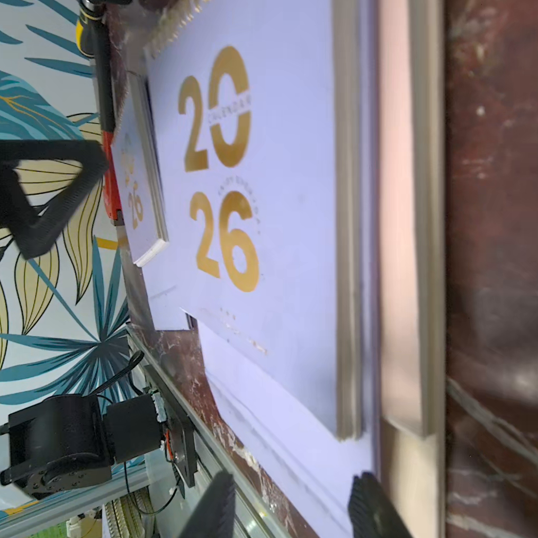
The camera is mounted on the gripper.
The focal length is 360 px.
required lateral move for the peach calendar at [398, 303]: Right.
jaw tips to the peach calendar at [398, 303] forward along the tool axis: 1.9cm.
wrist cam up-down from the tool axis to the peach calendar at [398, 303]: Up: 4.3cm.
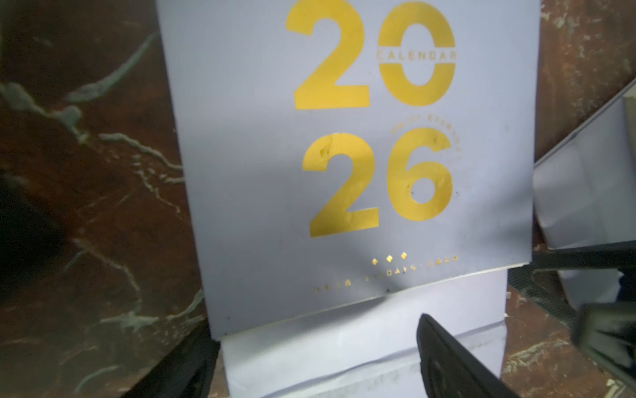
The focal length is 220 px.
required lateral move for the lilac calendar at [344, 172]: Right.
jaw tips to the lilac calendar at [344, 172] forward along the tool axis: 1.9cm.
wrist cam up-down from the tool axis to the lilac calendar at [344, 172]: Up: 5.7cm.
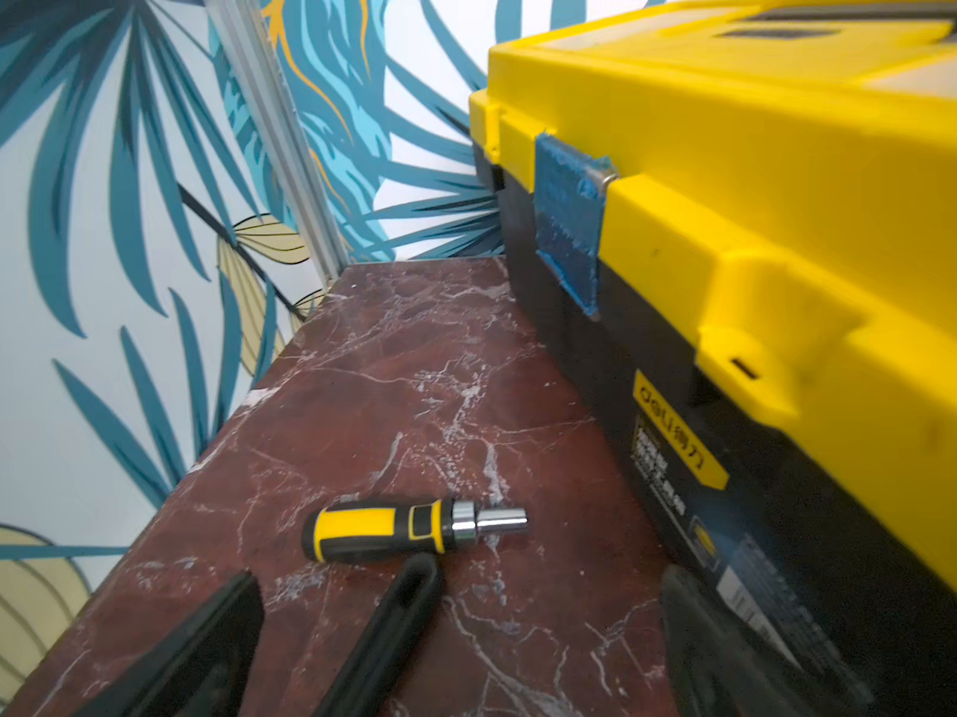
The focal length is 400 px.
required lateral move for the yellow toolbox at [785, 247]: Right.
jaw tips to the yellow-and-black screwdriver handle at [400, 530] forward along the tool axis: 8.1cm.
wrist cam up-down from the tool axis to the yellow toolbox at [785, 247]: Up: 6.8cm.
